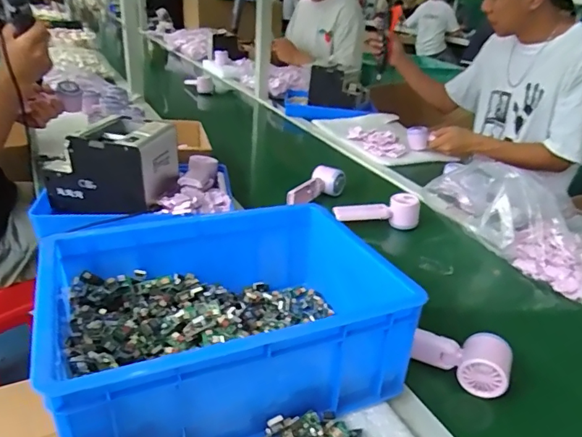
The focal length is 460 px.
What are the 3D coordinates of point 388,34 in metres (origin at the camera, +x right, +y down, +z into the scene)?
(0.305, -0.562, 1.453)

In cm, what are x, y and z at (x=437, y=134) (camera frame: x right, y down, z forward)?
(40.4, -22.8, 126.7)

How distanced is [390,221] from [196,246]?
1.413ft

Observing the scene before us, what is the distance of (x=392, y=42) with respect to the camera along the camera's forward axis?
1.477 m

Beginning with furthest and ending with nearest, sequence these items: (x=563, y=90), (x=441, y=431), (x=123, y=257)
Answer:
(x=563, y=90) → (x=123, y=257) → (x=441, y=431)

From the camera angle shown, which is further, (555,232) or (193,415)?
(555,232)

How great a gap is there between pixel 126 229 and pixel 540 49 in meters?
1.155

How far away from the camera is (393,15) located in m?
1.422

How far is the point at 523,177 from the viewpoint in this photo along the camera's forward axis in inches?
32.46

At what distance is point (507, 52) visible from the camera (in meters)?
1.289

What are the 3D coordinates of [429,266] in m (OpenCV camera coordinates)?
(0.237, 0.082, 0.768)

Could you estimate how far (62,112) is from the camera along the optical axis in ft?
3.567

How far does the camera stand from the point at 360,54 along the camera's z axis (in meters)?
2.197

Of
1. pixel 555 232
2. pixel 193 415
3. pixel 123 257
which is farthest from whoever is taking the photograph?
pixel 555 232

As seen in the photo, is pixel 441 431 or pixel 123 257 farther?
pixel 123 257

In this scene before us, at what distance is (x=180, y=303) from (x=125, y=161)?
29.7cm

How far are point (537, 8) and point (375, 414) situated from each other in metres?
1.127

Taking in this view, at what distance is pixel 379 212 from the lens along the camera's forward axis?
2.876 ft

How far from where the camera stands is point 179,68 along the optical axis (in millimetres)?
2651

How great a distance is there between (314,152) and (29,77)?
1.064 meters

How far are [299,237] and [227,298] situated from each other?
0.426 ft

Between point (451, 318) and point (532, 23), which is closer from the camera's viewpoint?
point (451, 318)

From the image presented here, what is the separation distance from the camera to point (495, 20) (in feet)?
3.926
